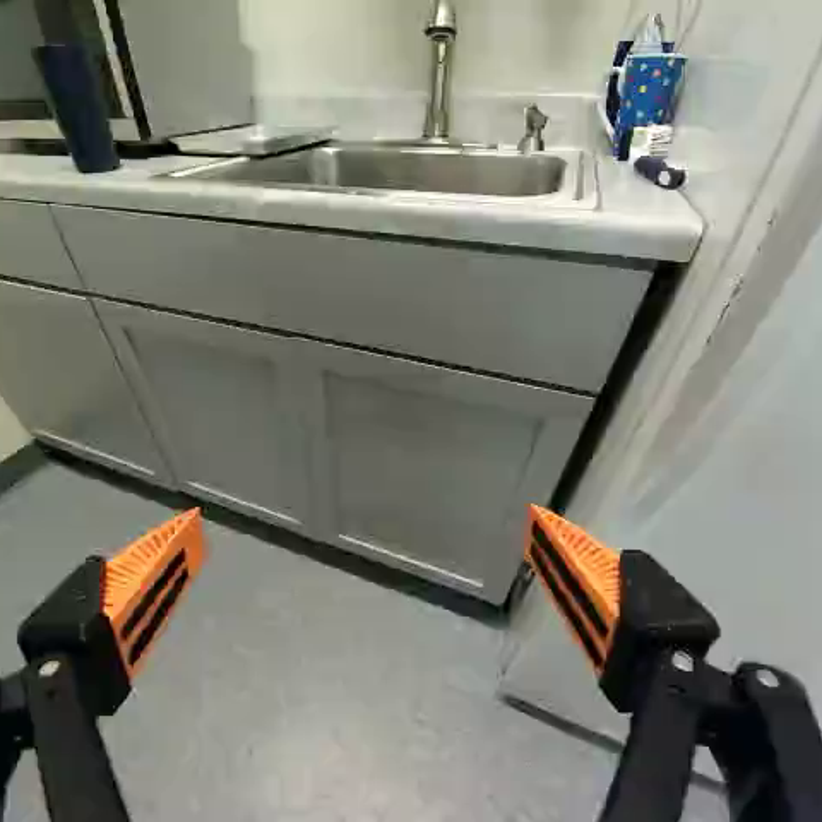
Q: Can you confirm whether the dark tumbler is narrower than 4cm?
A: no
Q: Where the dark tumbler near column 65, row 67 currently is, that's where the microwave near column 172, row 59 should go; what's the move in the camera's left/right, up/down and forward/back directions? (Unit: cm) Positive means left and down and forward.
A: 6.1, 18.6, -19.5
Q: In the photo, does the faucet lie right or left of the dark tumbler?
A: right
